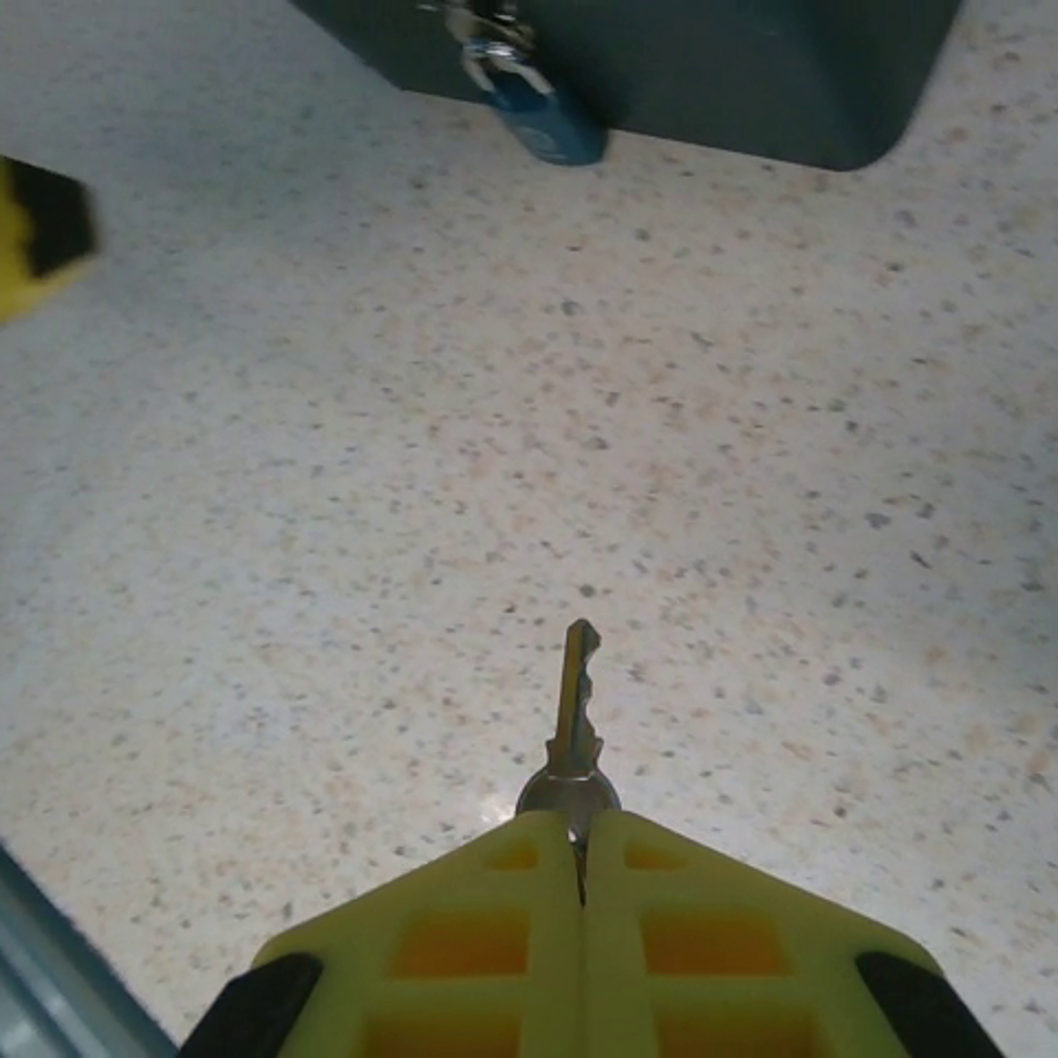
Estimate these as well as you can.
What's the camera depth reading for the padlock at (536, 109) in mm? No need to be exact. Spell it out.
Two hundred seven millimetres.
What's the camera depth reading for the key at (571, 787) in mm? No need to be exact. Spell it out.
Ninety-eight millimetres.
Estimate the physical length of the padlock at (536, 109) from the picture. Give it in mm. No need to be exact. Spell it out.
Forty-two millimetres.
